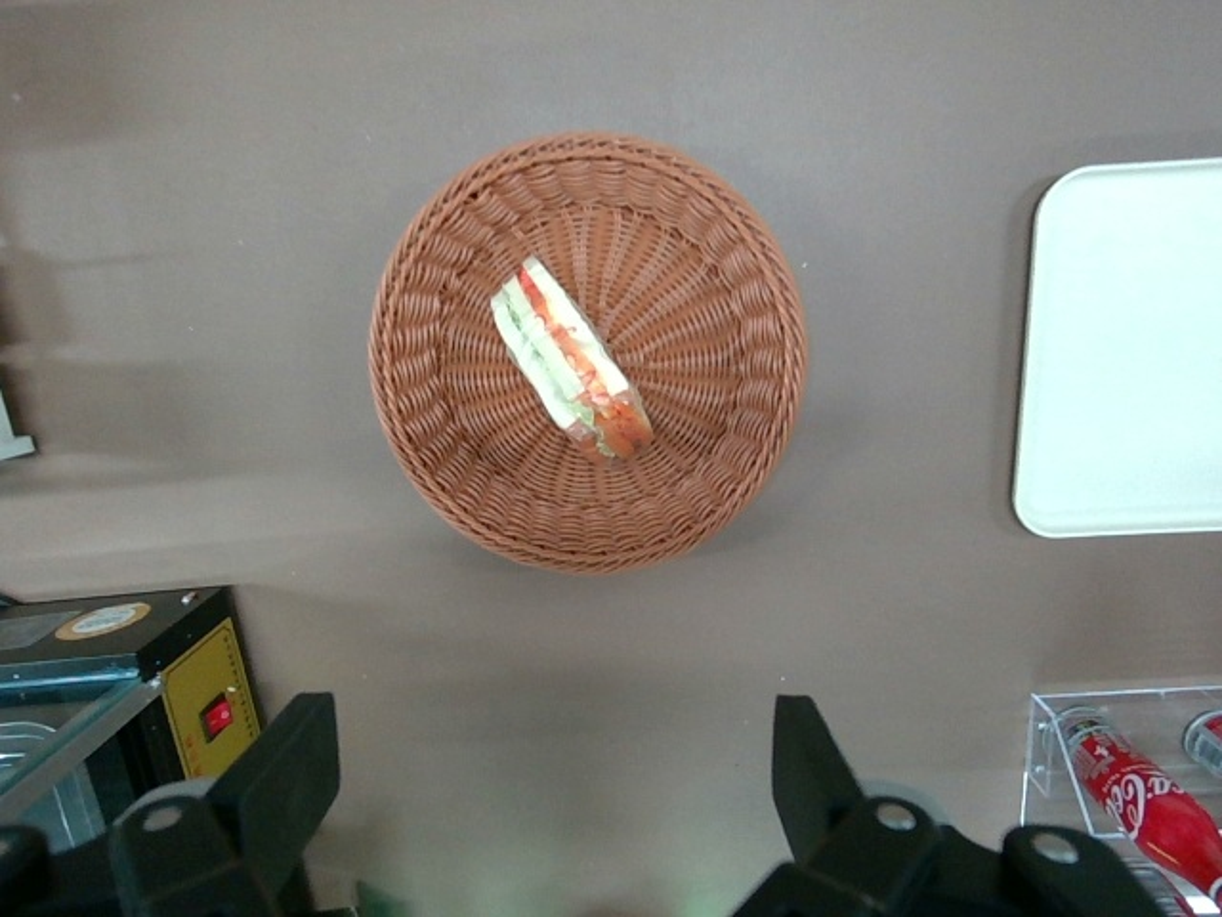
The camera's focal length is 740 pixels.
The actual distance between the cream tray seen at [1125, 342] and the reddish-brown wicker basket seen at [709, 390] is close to thirty centimetres.
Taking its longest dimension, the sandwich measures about fourteen centimetres.
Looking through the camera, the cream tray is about fifty-three centimetres away.
